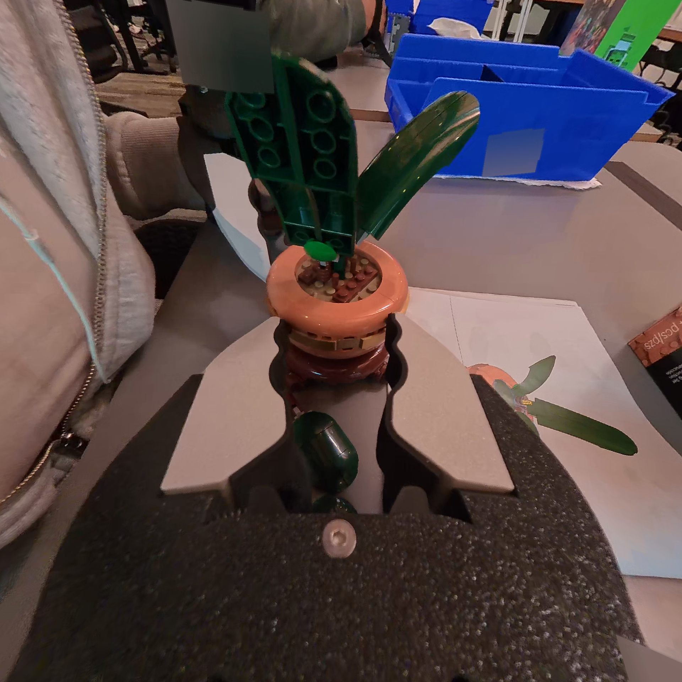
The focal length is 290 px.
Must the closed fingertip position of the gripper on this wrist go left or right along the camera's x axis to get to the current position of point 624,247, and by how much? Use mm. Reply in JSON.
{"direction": "right", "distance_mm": 319}

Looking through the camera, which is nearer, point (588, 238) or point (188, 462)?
point (188, 462)

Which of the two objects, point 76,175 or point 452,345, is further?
point 452,345

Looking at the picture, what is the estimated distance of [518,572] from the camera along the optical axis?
4.6 cm

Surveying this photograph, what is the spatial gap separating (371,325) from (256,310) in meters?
0.131

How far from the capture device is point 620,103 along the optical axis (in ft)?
1.075

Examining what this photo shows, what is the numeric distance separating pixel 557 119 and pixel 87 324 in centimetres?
50.2

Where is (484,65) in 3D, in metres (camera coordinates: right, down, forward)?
(0.222, -0.427, 0.443)

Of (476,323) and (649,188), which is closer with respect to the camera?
(476,323)

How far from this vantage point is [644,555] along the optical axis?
14.6cm

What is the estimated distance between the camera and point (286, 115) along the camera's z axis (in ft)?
0.233

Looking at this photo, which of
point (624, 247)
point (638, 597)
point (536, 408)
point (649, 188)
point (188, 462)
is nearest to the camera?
point (188, 462)

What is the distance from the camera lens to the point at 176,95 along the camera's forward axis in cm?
272.1

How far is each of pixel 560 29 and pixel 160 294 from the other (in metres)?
4.573

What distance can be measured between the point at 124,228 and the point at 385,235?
0.749ft

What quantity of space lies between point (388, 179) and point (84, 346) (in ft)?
0.590

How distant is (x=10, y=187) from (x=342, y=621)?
7.52 inches

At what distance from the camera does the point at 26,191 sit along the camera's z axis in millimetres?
127

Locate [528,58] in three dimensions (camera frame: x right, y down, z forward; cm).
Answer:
(29.0, -43.7, 44.3)

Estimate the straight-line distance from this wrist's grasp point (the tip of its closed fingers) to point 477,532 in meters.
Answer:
0.106

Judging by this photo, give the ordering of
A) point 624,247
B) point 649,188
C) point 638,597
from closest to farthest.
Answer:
point 638,597
point 624,247
point 649,188

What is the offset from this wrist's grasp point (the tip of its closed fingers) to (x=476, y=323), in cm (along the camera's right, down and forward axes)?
(11.4, -0.4, 9.6)

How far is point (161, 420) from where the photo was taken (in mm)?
75

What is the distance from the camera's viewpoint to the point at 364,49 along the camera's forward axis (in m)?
0.824

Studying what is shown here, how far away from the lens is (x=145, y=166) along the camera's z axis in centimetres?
25.3

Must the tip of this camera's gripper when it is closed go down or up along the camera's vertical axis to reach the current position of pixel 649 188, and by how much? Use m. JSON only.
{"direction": "up", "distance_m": 0.211}

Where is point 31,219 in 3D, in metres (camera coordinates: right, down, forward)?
(-0.138, -0.054, 0.128)
